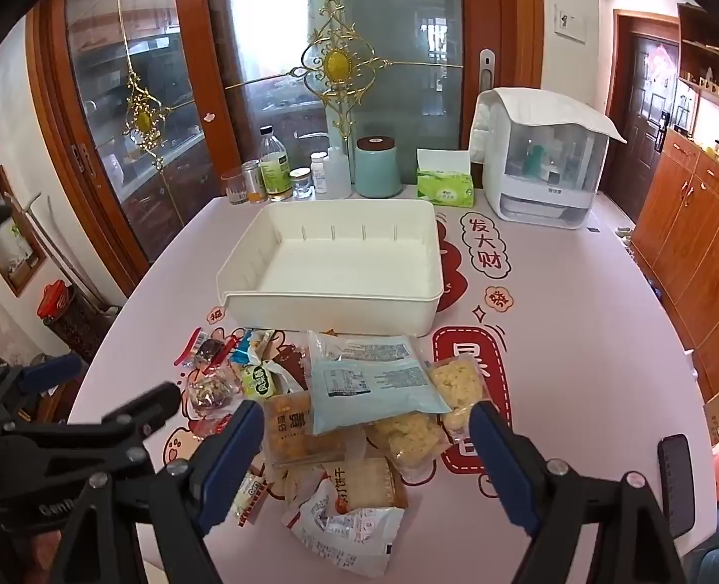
How much distance separates the camera from the spot at (426,446)?
27.6 cm
Is the spot at (216,464) less than 3 cm out from the lens? Write 1 for yes and 0 for no.
0
Depth reading at the spot at (449,123)?
66.0 cm
how far away is the spot at (209,355) from the camera in this shot
39.6 cm
